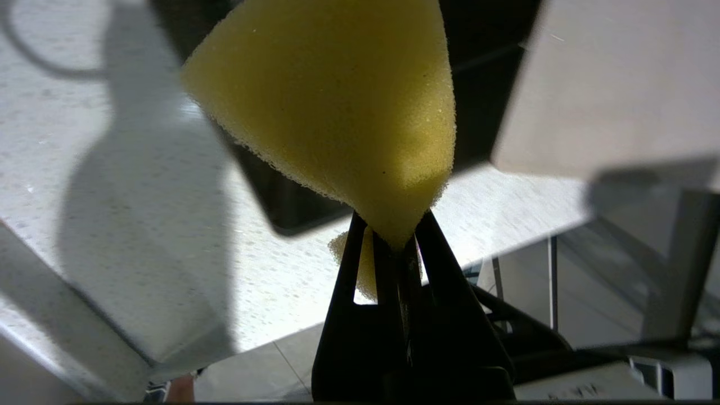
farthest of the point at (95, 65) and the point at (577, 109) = the point at (577, 109)
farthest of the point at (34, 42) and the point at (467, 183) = the point at (467, 183)
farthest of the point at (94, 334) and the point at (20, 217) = the point at (94, 334)
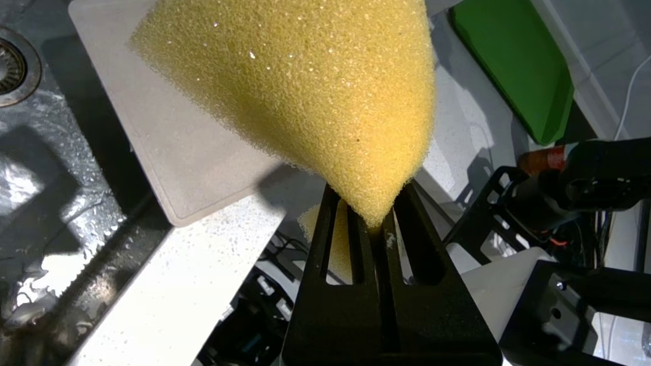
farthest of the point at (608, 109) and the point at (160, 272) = the point at (608, 109)
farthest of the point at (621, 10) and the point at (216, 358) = the point at (216, 358)
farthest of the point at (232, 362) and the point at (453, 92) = the point at (232, 362)
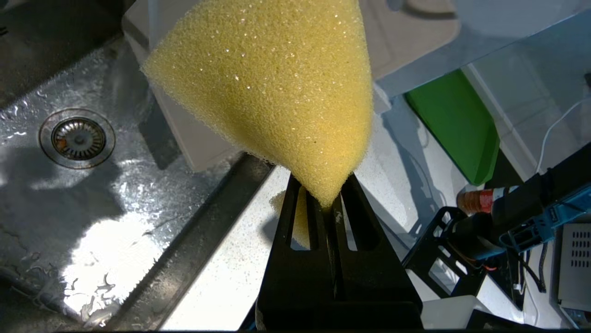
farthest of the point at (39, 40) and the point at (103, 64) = the point at (103, 64)
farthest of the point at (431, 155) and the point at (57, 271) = the point at (431, 155)
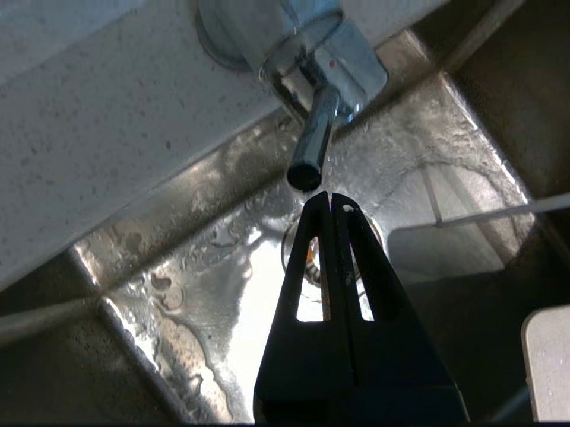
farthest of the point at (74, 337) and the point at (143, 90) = the point at (74, 337)
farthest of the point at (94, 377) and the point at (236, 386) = the point at (236, 386)
